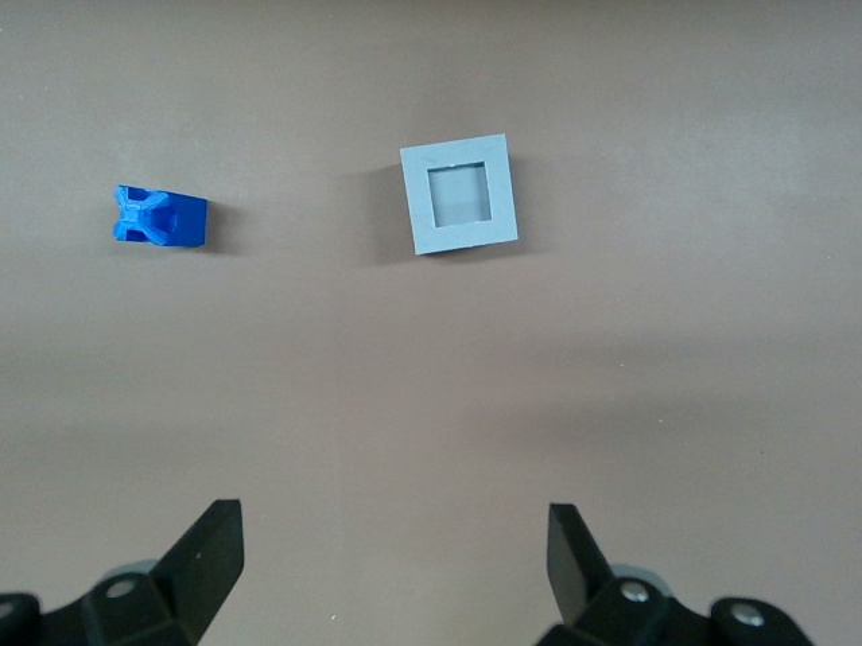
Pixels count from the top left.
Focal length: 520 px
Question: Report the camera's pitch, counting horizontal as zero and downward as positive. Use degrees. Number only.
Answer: 82

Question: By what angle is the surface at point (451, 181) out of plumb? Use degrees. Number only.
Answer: 88

